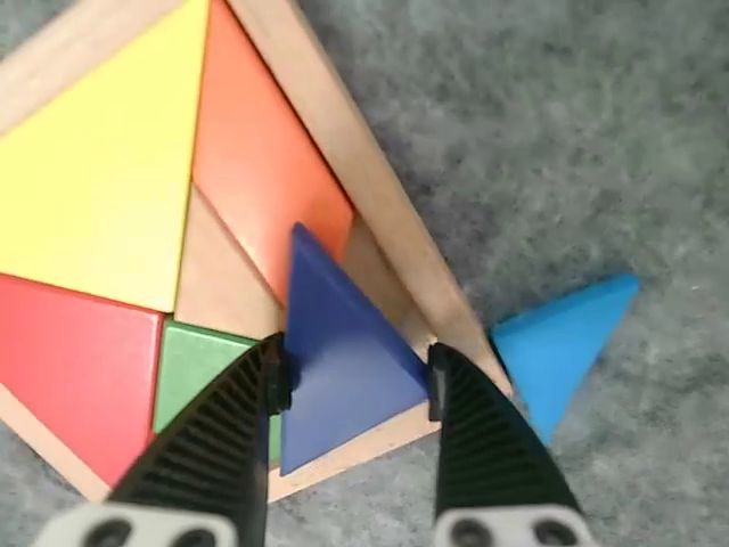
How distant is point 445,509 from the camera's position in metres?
0.08

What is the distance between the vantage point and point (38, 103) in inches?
4.44

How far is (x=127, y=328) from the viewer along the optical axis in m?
0.13

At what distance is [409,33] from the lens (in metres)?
0.11

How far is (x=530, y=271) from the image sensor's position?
127 mm

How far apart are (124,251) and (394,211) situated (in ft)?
0.21

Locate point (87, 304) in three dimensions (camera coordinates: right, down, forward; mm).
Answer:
(-69, 9, 132)

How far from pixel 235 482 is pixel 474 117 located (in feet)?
0.28

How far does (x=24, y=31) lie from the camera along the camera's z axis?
0.360ft

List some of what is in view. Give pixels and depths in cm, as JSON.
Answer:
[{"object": "dark blue triangle", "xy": [341, 342], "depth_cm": 11.2}, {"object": "yellow triangle", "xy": [103, 195], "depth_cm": 11.9}, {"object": "green square", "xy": [199, 366], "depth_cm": 13.8}, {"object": "light blue triangle", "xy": [563, 342], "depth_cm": 12.7}, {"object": "red triangle", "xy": [81, 366], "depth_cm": 14.0}]

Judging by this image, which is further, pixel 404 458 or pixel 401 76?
pixel 404 458

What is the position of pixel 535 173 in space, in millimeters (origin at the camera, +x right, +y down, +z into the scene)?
(40, -21, 117)

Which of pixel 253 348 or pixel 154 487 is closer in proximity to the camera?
pixel 154 487

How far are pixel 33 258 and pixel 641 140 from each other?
14.4cm

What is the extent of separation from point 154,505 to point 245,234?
6.2 centimetres

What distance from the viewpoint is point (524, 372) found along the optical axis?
0.13 metres

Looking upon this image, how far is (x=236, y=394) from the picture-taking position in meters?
0.10

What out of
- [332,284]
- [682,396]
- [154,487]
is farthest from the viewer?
[682,396]
